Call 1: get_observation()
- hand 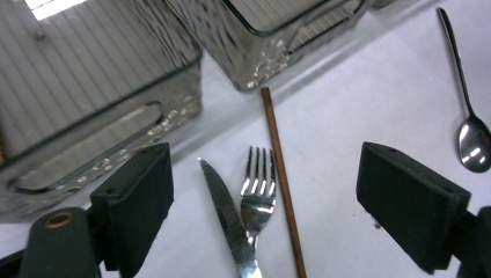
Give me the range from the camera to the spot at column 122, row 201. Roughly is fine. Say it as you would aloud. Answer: six centimetres
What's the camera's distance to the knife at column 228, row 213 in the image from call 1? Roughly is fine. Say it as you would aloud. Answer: eighteen centimetres
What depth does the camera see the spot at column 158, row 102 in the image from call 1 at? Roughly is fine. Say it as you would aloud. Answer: fourteen centimetres
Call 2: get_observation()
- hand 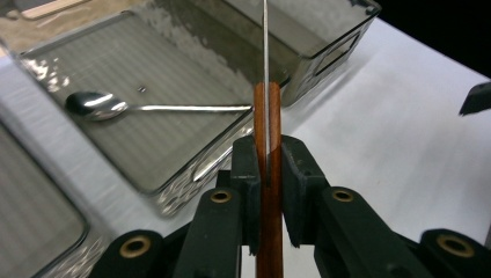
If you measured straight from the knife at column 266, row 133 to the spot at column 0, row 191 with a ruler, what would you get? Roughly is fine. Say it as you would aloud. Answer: twenty-five centimetres
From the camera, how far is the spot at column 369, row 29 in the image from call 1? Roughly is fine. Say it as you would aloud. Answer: twenty-six centimetres
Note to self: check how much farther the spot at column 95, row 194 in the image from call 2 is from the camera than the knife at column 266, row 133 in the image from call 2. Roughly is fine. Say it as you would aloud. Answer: thirteen centimetres
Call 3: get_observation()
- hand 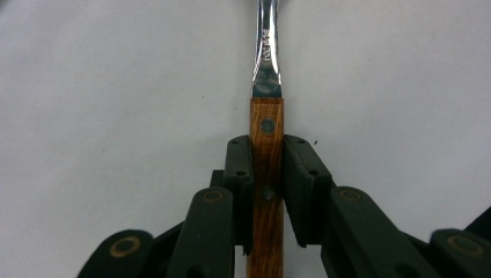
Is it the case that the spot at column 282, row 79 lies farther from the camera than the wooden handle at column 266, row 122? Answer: yes
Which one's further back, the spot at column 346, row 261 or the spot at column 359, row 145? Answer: the spot at column 359, row 145
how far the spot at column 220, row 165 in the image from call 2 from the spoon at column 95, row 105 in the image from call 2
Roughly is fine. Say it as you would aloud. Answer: thirteen centimetres
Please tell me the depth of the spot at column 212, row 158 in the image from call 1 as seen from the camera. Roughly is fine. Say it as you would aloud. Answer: twenty centimetres
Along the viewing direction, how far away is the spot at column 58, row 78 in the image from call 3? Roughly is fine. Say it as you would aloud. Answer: eleven centimetres
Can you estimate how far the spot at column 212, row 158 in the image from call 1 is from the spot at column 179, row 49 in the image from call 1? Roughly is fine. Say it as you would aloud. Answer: eight centimetres
